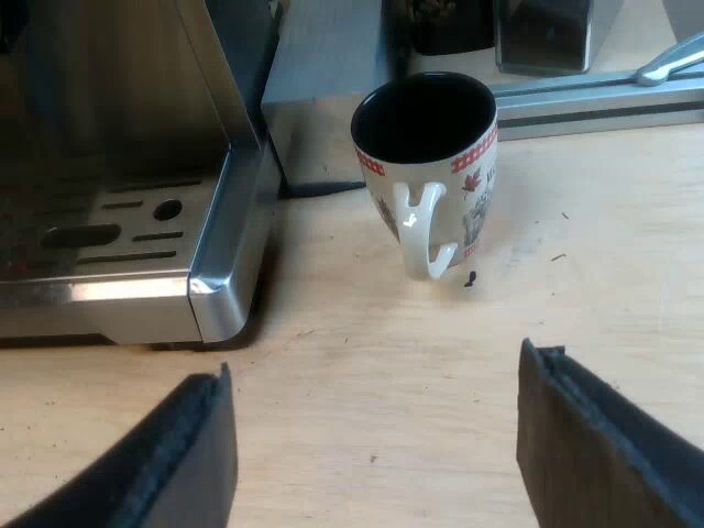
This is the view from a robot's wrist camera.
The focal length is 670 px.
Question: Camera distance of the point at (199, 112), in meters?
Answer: 0.451 meters

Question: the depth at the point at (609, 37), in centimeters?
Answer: 57.3 centimeters

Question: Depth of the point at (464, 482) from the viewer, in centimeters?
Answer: 34.1 centimeters

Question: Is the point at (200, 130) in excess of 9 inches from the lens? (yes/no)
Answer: yes

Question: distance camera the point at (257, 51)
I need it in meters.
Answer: 0.490 meters

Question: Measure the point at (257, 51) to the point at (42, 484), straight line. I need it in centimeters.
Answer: 31.9 centimeters

